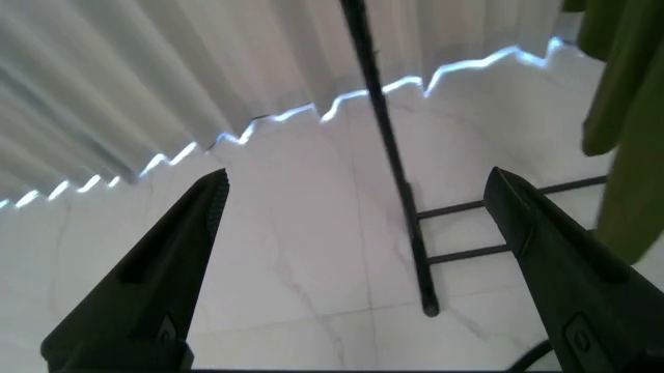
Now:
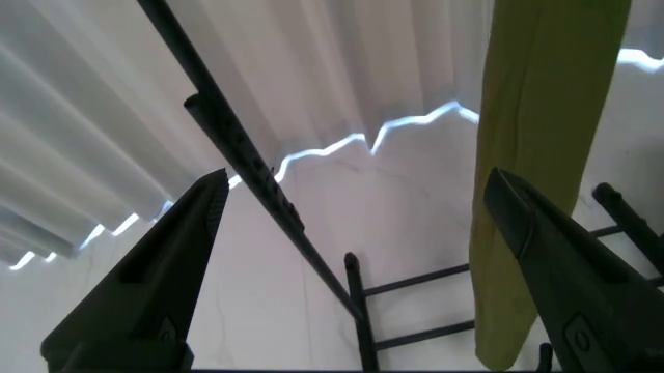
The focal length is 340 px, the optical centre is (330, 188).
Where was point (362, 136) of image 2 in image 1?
[417, 79]
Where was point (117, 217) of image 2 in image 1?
[175, 147]
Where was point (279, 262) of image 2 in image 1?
[334, 189]
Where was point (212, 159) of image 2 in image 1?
[271, 94]
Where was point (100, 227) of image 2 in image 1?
[159, 156]
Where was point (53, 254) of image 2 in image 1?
[117, 178]
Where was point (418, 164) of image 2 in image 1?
[473, 105]
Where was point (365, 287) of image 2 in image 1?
[419, 210]
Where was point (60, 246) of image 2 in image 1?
[123, 171]
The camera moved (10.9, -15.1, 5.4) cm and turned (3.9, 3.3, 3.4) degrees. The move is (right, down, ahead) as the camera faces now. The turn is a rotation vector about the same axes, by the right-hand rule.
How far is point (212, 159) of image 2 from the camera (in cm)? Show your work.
Same point in image 1: (271, 94)
Lens distortion: small
With the camera's turn undone = (271, 94) rotated by (-3.9, -3.3, -3.4) degrees = (247, 122)
Disparity in y = 122 - 159 = -37 px
Pixels from centre = 122 - 188 = -66 px
Depth = (focal length · move down - pixels from centre · move ahead) / disparity = (340 · (-15.1) - (-66) · 5.4) / (-37) = (-5134 - (-356.4)) / (-37) = -4777.6 / (-37) = 129.1 cm
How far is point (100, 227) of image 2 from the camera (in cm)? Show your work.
Same point in image 1: (159, 156)
Lens distortion: small
With the camera's turn undone = (159, 156) rotated by (-3.9, -3.3, -3.4) degrees = (133, 190)
Disparity in y = 190 - 227 = -37 px
Pixels from centre = 190 - 188 = 2 px
Depth = (focal length · move down - pixels from centre · move ahead) / disparity = (340 · (-15.1) - 2 · 5.4) / (-37) = (-5134 - 10.8) / (-37) = -5144.8 / (-37) = 139.0 cm
